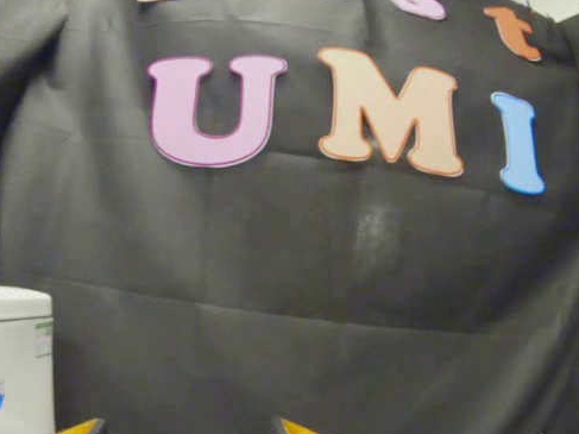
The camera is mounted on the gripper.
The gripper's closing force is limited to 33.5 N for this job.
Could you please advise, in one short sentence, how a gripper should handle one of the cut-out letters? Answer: Grip a letter lightly by its edge and peel it away slowly so that it doesn't bend or tear.
Determine whether the surface at (x=175, y=13) or the surface at (x=96, y=325) is closer to the camera. Answer in a sentence. Answer: Depth-wise, of the surface at (x=175, y=13) and the surface at (x=96, y=325), the nearer is the surface at (x=96, y=325).
Guess how far the surface at (x=410, y=334) is from the lens. Answer in a sentence. Answer: The camera sees the surface at (x=410, y=334) at a depth of 76.3cm.
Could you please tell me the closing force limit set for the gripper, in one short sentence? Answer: The gripper's closing force is limited to 33.5 N.
From the camera, how far is the black cloth wall near (x=268, y=308)? Tell me briefly. Answer: The depth of the black cloth wall near (x=268, y=308) is 74.2cm.
Tell me how far it is between the black cloth wall near (x=268, y=308) and the surface at (x=277, y=115). Answer in a sentence. Answer: The black cloth wall near (x=268, y=308) and the surface at (x=277, y=115) sit about 44.9cm from each other.
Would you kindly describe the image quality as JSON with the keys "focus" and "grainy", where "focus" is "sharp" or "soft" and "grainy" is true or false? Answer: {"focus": "soft", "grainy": true}
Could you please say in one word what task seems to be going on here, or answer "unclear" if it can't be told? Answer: Unclear
